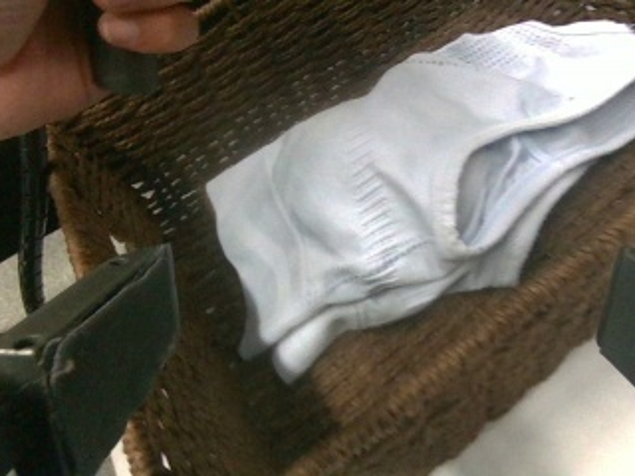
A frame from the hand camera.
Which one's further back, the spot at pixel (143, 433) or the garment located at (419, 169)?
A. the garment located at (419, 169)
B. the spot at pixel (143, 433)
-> A. the garment located at (419, 169)
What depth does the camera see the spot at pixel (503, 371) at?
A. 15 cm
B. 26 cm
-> A. 15 cm
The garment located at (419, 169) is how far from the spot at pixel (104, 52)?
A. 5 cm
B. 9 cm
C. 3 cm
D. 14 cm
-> D. 14 cm
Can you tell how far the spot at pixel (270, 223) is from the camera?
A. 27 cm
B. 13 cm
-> A. 27 cm
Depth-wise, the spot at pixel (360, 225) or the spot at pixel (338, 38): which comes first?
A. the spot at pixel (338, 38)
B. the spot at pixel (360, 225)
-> B. the spot at pixel (360, 225)
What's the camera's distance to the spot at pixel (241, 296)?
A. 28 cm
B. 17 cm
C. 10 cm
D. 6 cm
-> A. 28 cm
